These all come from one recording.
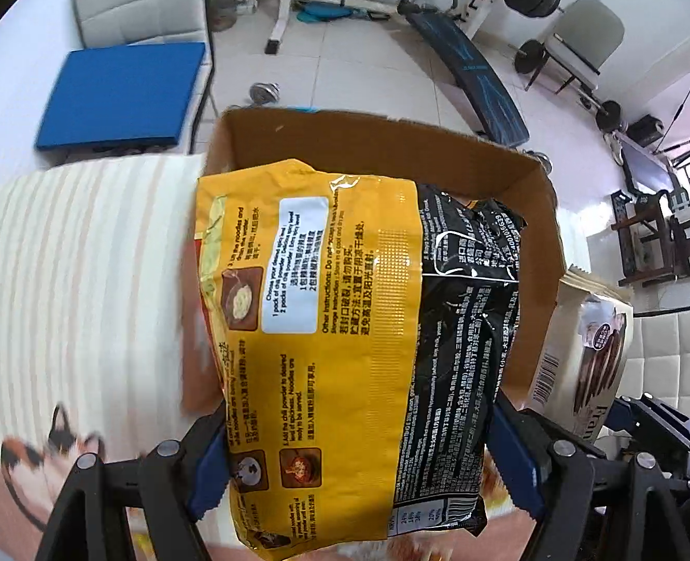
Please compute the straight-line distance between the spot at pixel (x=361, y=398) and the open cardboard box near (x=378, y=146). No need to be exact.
about 24 centimetres
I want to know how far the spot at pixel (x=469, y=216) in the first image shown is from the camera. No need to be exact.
about 9 centimetres
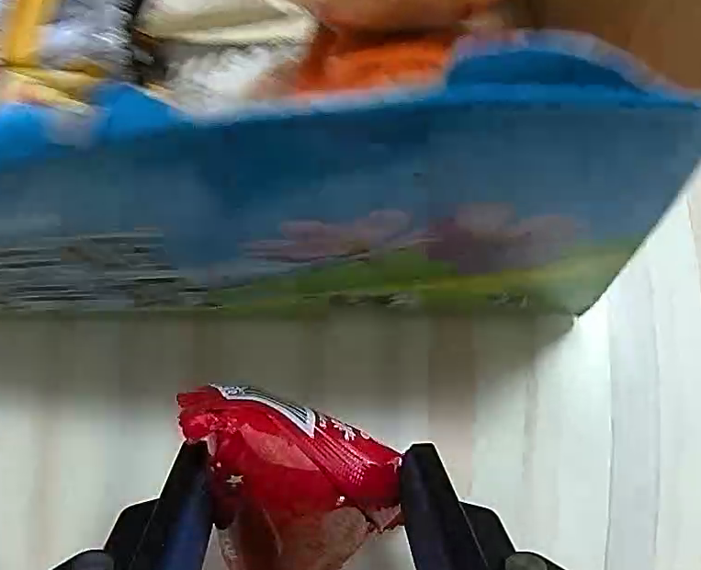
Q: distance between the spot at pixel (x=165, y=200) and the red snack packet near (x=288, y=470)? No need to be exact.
about 6 centimetres
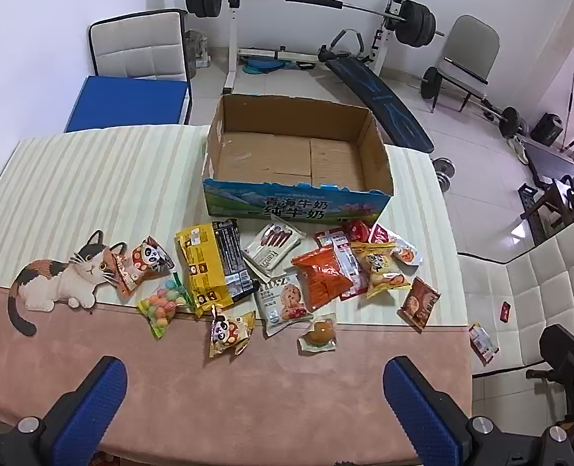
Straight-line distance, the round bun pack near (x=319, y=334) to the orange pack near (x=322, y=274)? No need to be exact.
about 11 centimetres
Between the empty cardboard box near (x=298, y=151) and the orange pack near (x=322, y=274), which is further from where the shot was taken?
the empty cardboard box
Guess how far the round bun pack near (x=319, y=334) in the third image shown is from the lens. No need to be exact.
about 52 centimetres
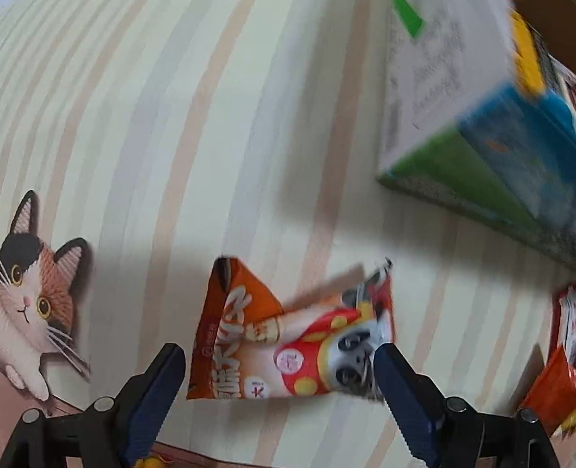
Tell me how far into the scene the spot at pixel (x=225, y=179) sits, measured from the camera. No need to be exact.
about 16 centimetres
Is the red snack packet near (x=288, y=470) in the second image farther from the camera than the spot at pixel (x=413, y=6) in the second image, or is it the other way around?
the spot at pixel (x=413, y=6) in the second image
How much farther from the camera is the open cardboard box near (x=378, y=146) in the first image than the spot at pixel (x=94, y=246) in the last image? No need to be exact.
12 centimetres
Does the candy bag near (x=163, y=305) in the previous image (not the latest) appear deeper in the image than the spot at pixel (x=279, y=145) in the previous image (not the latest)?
no
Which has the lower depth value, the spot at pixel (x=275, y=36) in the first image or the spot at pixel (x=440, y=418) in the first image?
the spot at pixel (x=440, y=418) in the first image
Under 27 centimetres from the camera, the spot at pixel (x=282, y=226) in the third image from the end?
yes
